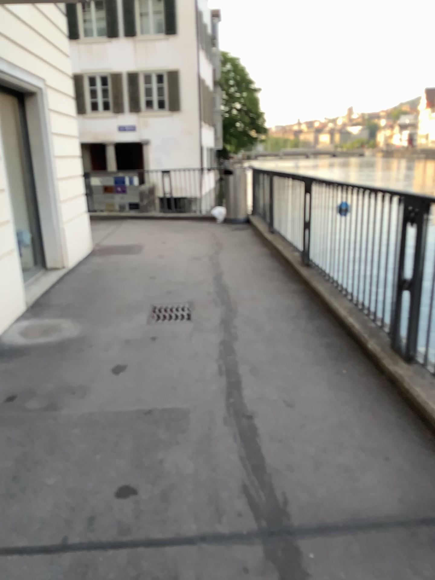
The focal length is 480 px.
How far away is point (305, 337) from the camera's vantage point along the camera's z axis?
3697 mm

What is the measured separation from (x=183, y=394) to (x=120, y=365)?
65 cm

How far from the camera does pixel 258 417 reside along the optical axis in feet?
8.54

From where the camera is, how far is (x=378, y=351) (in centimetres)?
309

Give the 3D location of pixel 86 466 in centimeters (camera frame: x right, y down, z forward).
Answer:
(-62, 83, 223)

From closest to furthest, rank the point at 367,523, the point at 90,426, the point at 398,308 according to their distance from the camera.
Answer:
the point at 367,523 → the point at 90,426 → the point at 398,308

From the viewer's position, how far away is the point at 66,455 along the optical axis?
2.31 meters

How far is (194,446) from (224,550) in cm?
66

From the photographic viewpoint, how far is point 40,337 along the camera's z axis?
3850mm

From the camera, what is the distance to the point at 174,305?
4621 mm

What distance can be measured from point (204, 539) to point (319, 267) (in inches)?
137

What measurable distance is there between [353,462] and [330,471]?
132mm

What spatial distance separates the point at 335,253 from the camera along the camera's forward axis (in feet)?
14.2

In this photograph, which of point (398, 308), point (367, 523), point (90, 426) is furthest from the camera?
point (398, 308)

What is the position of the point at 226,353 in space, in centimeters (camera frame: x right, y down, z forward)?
(6, 47, 345)

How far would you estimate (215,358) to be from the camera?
11.1ft

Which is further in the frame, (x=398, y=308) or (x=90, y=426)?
(x=398, y=308)

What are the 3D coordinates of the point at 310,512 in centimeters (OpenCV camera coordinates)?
(37, 89, 191)

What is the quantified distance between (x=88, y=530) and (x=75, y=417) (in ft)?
2.93

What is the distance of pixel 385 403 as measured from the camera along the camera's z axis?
269cm

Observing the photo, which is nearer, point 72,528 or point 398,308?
point 72,528

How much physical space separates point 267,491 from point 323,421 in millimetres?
630
